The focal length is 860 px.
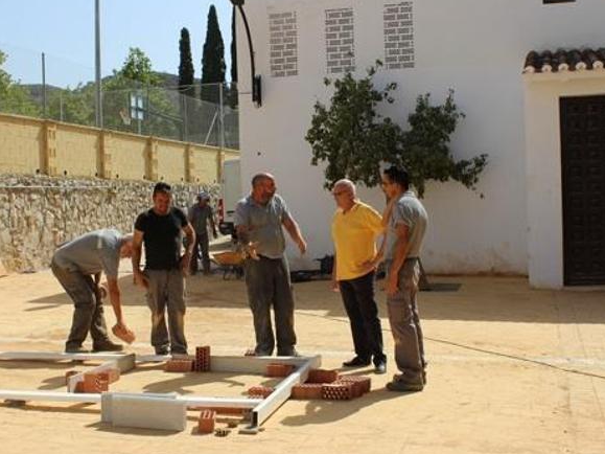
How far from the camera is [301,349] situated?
9.19 meters

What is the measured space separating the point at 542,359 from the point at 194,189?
2301cm

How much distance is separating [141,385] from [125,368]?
60cm

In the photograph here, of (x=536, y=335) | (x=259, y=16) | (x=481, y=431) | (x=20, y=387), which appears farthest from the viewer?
(x=259, y=16)

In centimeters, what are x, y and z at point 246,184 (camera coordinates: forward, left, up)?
(1707, 112, 84)

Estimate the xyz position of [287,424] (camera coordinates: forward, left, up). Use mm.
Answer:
(5999, 102, -1372)

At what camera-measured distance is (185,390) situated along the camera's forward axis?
7.03 m

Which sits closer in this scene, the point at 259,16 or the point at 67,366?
the point at 67,366

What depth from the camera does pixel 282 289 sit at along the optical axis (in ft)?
26.8

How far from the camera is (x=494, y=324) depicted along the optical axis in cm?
1074

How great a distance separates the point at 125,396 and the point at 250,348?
338 cm

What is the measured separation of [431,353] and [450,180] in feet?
24.4

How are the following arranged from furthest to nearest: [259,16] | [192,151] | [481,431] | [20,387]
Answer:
[192,151]
[259,16]
[20,387]
[481,431]

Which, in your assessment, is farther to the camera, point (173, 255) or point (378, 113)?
point (378, 113)

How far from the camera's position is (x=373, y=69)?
52.0 ft

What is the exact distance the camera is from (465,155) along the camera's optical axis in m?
15.7

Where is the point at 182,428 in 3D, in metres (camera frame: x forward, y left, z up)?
(5.86, 0.82, -1.37)

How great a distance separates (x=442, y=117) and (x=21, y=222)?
1004 cm

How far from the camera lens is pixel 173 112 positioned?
96.7 ft

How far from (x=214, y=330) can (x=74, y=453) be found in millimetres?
5477

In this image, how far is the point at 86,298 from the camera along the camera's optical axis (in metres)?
8.66

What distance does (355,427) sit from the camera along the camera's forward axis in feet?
19.3

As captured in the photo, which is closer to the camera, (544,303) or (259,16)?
(544,303)
